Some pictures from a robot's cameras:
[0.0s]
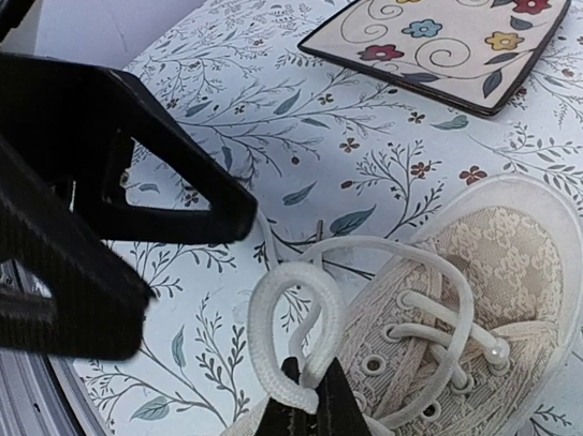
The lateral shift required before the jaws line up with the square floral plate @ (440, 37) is 120 millimeters to the right.
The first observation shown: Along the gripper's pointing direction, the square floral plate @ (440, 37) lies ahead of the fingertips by 265 millimeters.
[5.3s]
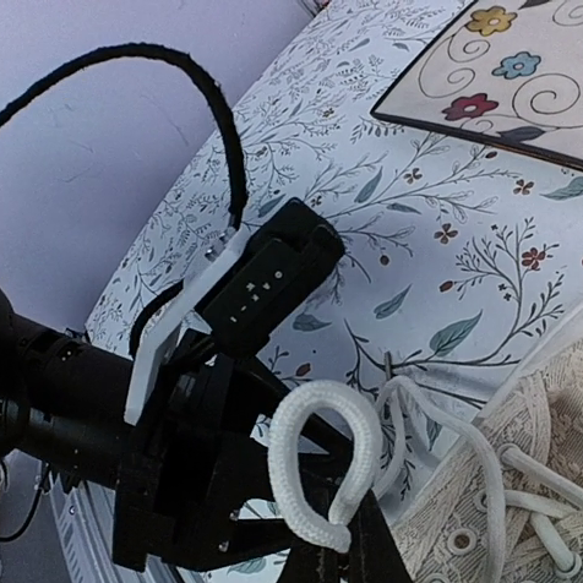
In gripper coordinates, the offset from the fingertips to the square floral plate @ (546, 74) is 143 millimeters to the right, 122 millimeters up and 218 millimeters forward.
